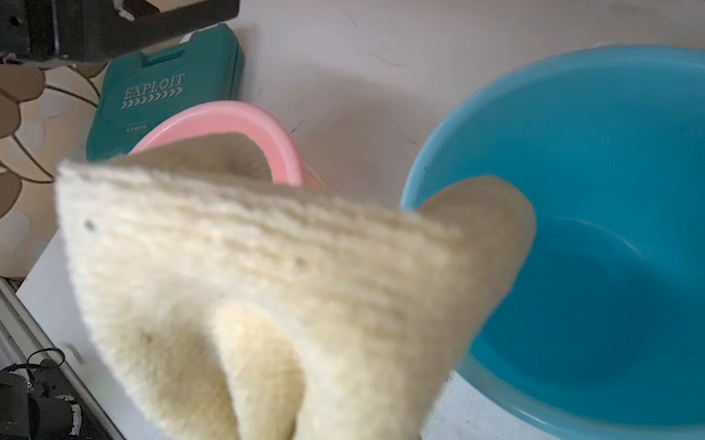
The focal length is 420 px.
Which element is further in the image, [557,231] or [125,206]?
[557,231]

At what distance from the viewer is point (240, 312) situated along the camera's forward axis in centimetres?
5.6

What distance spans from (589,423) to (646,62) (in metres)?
0.192

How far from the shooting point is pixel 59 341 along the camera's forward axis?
53.3cm

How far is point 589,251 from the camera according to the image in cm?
42.5

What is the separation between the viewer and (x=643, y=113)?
30.9 centimetres

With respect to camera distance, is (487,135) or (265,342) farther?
(487,135)

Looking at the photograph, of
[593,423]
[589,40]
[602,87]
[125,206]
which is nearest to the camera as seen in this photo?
[125,206]

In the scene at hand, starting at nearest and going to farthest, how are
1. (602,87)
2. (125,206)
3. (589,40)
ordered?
1. (125,206)
2. (602,87)
3. (589,40)

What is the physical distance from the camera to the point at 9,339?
1.836ft

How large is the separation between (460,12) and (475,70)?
0.088 m

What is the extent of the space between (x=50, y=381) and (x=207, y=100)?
1.377 ft

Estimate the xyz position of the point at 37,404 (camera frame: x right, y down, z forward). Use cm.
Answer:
(-38.0, 20.9, 43.6)

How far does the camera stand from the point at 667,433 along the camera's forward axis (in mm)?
216

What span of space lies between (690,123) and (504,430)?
0.251 m

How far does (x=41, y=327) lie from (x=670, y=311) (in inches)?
29.07

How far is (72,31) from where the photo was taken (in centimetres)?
17.3

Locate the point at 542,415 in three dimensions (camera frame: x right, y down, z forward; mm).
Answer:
(90, 90, 222)

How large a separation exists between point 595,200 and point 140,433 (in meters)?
0.520

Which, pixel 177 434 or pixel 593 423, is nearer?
pixel 177 434

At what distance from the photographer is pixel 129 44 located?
7.69 inches

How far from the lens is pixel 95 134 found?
0.595 m

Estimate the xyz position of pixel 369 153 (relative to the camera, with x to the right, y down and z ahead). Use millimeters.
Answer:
(15, -73, 523)
